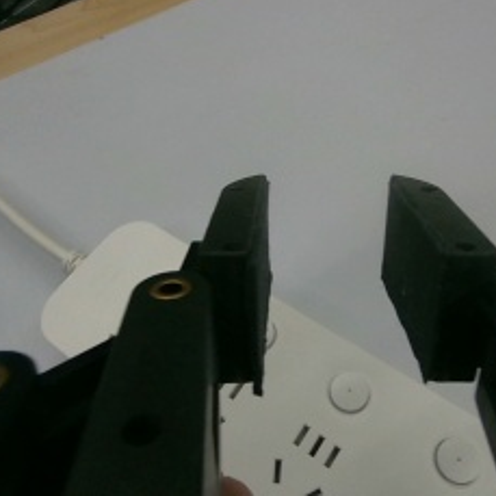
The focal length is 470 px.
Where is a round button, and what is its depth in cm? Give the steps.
Pixel: (349, 388)
Edges: (330, 393), (369, 393)
Apparent span = 369 - 330 = 39 px
Actual span ≈ 1.4 cm
Depth = focal length · actual span / apparent span = 470 · 1.4 / 39 = 16.9 cm
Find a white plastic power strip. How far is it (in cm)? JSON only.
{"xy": [347, 432], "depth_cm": 16.7}
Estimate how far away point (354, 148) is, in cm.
27.6
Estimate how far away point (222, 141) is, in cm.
28.7
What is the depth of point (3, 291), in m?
0.24
